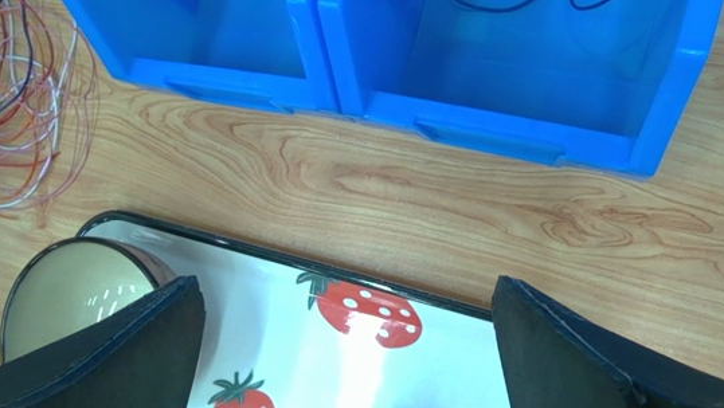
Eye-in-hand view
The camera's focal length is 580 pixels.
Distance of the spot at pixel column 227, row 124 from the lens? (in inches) ~15.4 in
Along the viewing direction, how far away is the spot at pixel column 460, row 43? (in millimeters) ~341 mm
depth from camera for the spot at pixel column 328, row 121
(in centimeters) ~36.7 cm
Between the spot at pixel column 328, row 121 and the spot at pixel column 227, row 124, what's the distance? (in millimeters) ~73 mm
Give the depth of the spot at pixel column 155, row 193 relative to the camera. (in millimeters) ~404 mm
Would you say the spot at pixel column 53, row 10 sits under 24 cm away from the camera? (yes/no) No
